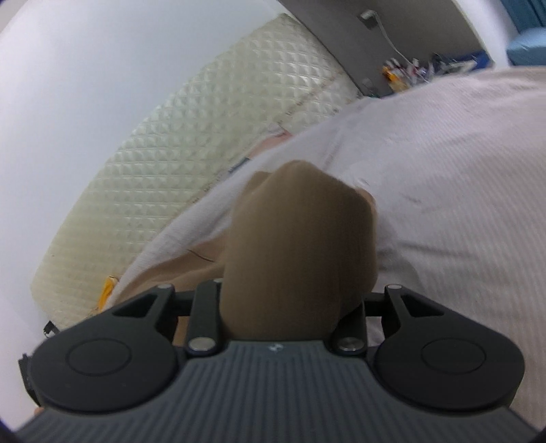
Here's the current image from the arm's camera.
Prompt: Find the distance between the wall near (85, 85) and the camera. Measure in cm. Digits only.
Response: 76.8

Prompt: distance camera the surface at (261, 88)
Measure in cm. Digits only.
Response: 82.1

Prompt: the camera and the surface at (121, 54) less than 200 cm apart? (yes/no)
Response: Yes.

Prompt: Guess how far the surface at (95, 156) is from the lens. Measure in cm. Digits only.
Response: 82.3

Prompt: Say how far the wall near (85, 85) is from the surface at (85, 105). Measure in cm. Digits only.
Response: 10.3

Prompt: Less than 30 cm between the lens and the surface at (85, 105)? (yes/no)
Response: No.

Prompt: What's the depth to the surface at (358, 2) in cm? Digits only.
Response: 84.8

